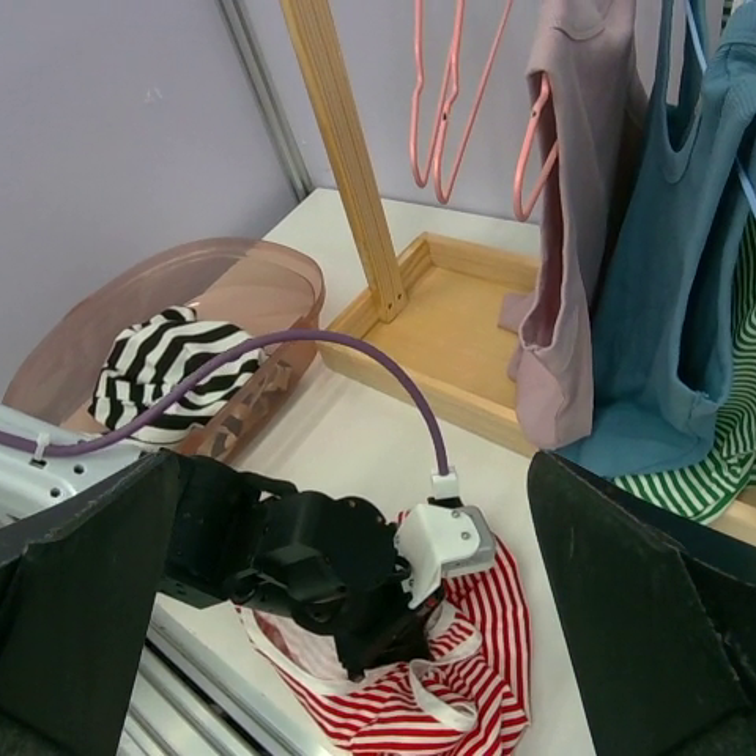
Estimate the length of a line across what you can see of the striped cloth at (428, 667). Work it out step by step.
Physical size: about 20.2 cm
Opposite edges: (299, 701), (529, 642)
Size in pixels = sqrt((529 - 299)^2 + (701 - 642)^2) = 237 px
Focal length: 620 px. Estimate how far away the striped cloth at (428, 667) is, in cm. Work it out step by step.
Distance from the camera = focal length * physical size / size in pixels = 620 * 20.2 / 237 = 52.8 cm
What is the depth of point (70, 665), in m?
0.094
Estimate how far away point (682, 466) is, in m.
0.508
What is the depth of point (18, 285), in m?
0.821
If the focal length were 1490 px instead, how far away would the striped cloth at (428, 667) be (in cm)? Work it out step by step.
Distance from the camera = focal length * physical size / size in pixels = 1490 * 20.2 / 237 = 127.0 cm
